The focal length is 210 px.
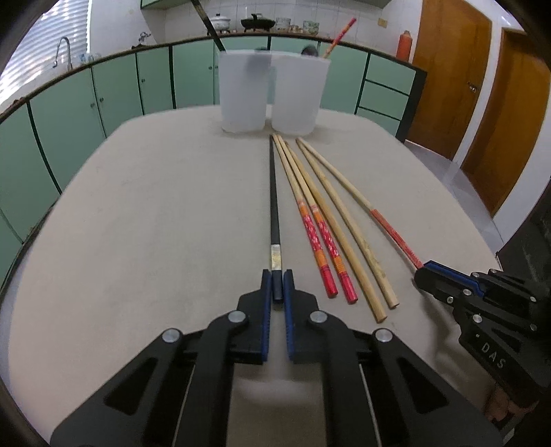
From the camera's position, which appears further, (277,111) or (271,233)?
(277,111)

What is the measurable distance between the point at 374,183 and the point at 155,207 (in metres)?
0.237

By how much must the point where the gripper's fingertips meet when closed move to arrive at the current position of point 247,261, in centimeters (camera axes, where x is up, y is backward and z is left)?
(0.9, -1.5, 2.0)

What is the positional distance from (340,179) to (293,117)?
128mm

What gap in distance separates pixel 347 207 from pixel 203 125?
0.862 ft

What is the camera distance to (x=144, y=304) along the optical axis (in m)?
0.113

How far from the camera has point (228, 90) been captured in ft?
0.778

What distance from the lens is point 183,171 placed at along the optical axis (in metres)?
0.215

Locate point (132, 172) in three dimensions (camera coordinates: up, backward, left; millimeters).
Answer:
(66, -211, 178)

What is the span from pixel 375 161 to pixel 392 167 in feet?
0.086

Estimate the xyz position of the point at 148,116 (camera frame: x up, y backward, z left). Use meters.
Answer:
(0.235, -0.348, 0.275)

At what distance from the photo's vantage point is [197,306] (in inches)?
4.68

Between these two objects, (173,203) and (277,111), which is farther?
(277,111)

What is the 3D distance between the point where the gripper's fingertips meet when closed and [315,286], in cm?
2.8

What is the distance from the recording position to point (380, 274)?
0.141 metres

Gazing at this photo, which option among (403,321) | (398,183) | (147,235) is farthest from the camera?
(398,183)

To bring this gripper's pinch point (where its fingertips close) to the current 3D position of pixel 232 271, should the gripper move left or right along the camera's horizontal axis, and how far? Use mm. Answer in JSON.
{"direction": "left", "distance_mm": 30}

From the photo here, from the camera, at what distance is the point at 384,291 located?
132 mm

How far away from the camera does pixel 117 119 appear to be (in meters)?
1.065

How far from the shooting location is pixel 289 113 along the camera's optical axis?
0.895ft

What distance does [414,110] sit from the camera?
3.937 ft

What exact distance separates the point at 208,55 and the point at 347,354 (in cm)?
199.2

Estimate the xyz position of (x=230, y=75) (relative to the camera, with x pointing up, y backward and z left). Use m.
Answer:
(0.195, -0.219, 0.059)

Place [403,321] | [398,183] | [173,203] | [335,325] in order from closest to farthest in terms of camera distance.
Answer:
[335,325] → [403,321] → [173,203] → [398,183]

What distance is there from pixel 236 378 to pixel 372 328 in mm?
89

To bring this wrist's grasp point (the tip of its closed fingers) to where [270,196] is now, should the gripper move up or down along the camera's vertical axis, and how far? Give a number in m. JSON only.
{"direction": "up", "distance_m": 0.061}

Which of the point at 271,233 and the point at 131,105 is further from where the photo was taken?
the point at 131,105
